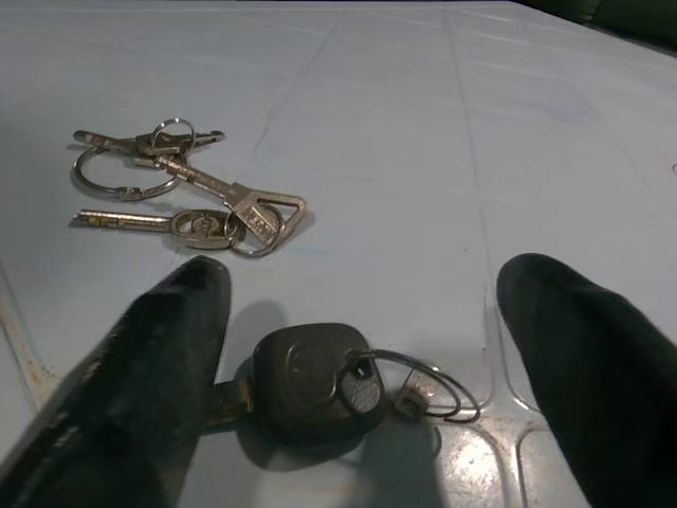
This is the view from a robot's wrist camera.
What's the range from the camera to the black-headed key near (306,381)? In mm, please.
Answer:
103mm
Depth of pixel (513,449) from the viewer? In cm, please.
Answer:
11.2cm
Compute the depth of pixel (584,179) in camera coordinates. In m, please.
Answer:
0.241m
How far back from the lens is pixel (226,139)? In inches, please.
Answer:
7.8in
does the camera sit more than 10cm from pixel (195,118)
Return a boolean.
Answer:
true
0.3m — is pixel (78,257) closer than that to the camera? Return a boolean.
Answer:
true
